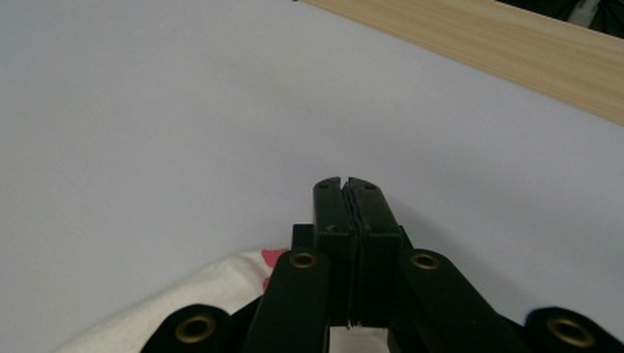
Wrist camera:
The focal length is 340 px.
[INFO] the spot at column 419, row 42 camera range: 0.225 m
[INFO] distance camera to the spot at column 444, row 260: 0.072 m
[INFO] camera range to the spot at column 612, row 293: 0.120 m
